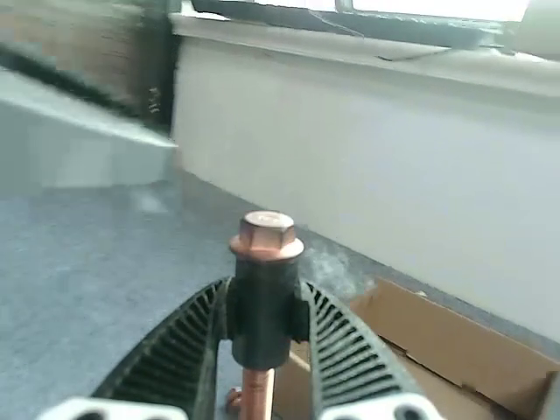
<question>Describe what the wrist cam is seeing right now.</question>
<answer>A gripper with two dark ribbed fingers is holding a copper-coloured hex-head bolt with a black sleeve around it, head up. Behind it there's an open cardboard box on a blue-grey floor, next to a white wall with a window ledge above. The left side of the view is a bit blurry.</answer>
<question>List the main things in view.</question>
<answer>Two ribbed gripper fingers, a copper-coloured bolt with a black sleeve, an open cardboard box, a blue-grey floor, a white wall and a window ledge.</answer>
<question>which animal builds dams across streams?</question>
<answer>Beavers build dams across streams, using branches and mud.</answer>
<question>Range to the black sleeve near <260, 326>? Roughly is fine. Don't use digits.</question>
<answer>Eleven centimetres.</answer>
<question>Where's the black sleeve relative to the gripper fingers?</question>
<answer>The black sleeve is between the two ribbed gripper fingers, around the bolt's shank.</answer>
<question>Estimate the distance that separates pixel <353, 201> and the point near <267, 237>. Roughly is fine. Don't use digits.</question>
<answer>Forty-five centimetres.</answer>
